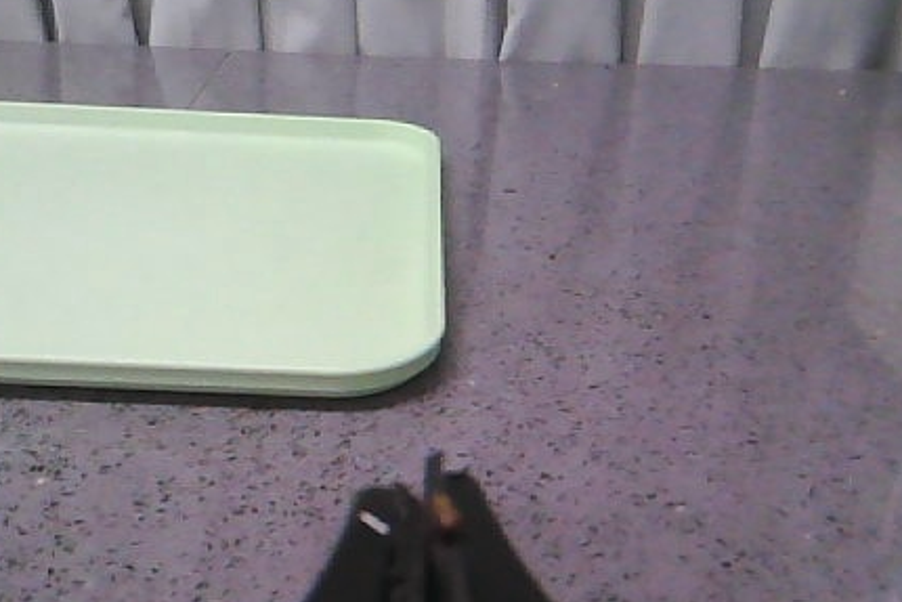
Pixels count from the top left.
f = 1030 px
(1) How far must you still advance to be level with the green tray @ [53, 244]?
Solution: 279 mm
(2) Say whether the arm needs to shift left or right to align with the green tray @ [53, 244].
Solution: Left
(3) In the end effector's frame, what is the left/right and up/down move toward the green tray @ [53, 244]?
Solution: 138 mm left / 56 mm down
